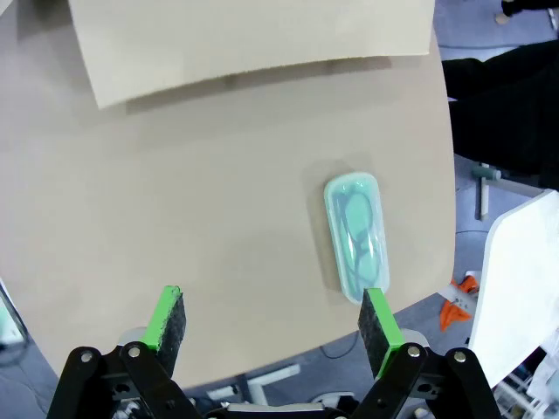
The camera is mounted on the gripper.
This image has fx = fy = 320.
Give the depth of the spot at pixel column 67, row 115 relative to the camera. Round it. -> The depth is 25 cm.
hey which is further back, the spot at pixel column 489, row 287 or the spot at pixel column 187, row 169 -> It would be the spot at pixel column 489, row 287.
What distance is the case at column 357, row 236 from the camera at? Round it. -> The case at column 357, row 236 sits about 35 cm away.
How far away from the viewer does the spot at pixel column 286, row 319 sit? Round it. -> About 38 cm.
